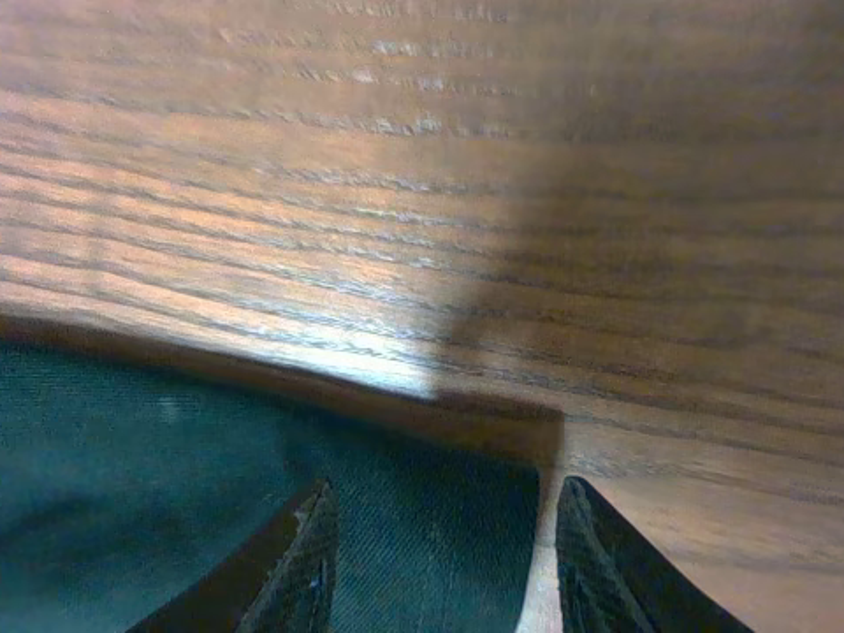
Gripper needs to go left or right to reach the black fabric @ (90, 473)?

left

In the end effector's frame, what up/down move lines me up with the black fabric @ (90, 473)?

down by 2.1 cm

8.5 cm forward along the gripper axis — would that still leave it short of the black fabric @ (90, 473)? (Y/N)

N

